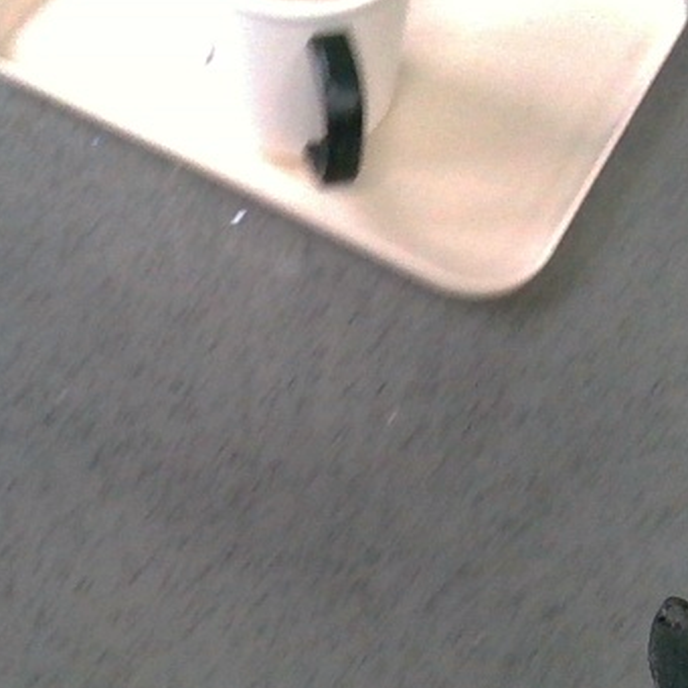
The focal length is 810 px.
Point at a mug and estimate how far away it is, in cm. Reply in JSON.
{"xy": [312, 43], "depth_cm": 29.8}
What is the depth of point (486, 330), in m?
0.34
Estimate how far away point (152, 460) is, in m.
0.32
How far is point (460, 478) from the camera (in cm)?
31.1
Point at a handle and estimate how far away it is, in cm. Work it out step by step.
Position in the image: (338, 154)
Edge pixels: (334, 183), (336, 33)
Size in pixels = sqrt((336 - 334)^2 + (183 - 33)^2) = 150 px
Real size: about 5.7 cm
Distance = focal length * real size / size in pixels = 810 * 5.7 / 150 = 30.8 cm
